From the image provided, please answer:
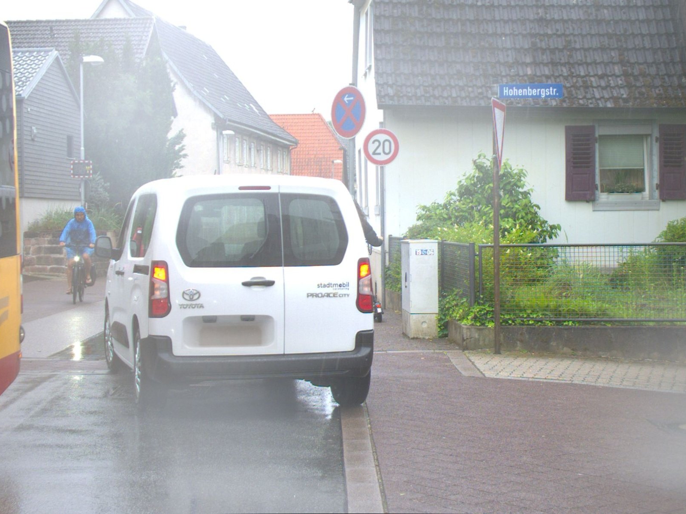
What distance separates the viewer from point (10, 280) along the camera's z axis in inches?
362

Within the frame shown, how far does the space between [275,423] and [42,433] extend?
164 centimetres

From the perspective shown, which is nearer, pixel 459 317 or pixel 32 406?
pixel 32 406

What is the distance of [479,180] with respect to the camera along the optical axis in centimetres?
2343

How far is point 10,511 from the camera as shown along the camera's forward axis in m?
7.53

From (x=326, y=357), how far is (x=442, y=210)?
44.5ft

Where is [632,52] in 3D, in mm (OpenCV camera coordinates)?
(4980, -3494, 25268)

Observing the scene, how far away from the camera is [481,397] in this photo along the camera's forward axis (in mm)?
12209

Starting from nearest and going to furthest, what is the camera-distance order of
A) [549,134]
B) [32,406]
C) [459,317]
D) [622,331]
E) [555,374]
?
[32,406] → [555,374] → [622,331] → [459,317] → [549,134]

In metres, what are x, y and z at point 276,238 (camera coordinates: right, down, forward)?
(-0.48, -0.13, 10.63)

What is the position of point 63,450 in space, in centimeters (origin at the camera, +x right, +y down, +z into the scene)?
(-196, 135, 1030)

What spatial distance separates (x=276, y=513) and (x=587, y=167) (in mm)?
15062

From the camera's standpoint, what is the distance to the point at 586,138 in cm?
2457

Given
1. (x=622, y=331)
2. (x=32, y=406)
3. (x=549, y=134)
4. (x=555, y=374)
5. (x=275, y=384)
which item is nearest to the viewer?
(x=275, y=384)

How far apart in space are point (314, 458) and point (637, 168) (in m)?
15.7

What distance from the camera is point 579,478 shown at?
28.9 ft

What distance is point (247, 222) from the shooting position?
10554 mm

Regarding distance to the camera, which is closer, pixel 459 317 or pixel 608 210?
pixel 459 317

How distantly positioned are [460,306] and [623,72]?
9.75 metres

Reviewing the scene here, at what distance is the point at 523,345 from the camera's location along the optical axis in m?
15.2

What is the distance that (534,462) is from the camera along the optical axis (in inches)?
365

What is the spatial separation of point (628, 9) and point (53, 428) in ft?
58.7
